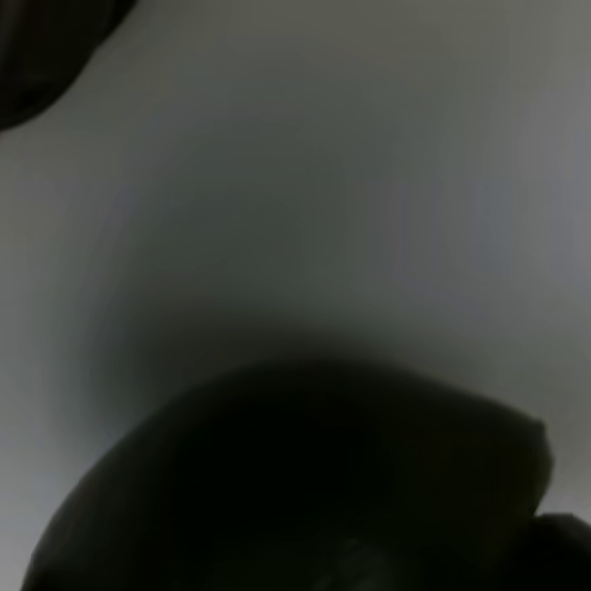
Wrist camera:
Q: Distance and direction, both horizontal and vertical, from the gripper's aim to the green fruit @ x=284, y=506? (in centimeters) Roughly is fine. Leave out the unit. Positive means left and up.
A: (0, 2)
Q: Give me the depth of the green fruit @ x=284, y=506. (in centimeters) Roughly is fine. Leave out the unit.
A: 10
